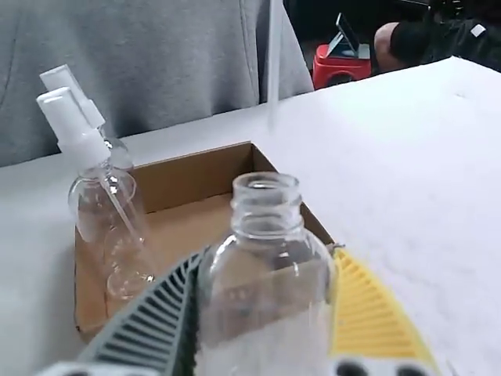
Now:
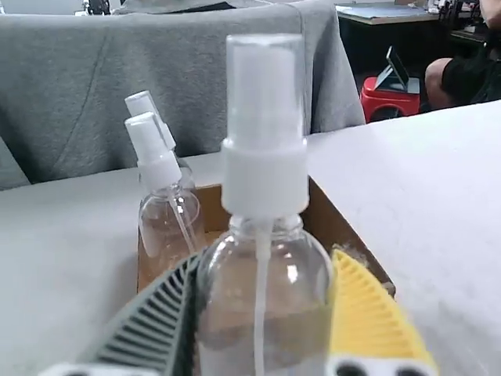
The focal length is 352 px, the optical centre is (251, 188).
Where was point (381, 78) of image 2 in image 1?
[332, 45]
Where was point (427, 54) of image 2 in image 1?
[376, 19]
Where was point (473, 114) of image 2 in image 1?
[416, 76]
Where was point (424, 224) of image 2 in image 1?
[370, 186]
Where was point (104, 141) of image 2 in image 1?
[36, 124]
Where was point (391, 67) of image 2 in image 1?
[342, 34]
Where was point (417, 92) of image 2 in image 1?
[368, 57]
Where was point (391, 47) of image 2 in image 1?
[340, 13]
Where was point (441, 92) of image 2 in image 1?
[390, 56]
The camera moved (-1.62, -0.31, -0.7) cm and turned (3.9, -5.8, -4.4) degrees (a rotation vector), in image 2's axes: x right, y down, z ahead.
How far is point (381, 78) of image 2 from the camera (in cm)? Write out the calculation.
In image 1: (332, 45)
Lens distortion: small
With the camera's turn undone = (332, 45) rotated by (-3.9, 5.8, 4.4) degrees = (378, 76)
Shift in x = 378 - 381 = -3 px, too small to triangulate
Depth by eye ≈ 144.6 cm
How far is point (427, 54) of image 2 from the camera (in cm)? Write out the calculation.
In image 1: (376, 19)
Lens distortion: small
With the camera's turn undone = (376, 19) rotated by (-3.9, 5.8, 4.4) degrees = (425, 52)
Shift in x = 425 - 427 = -2 px, too small to triangulate
Depth by eye ≈ 155.9 cm
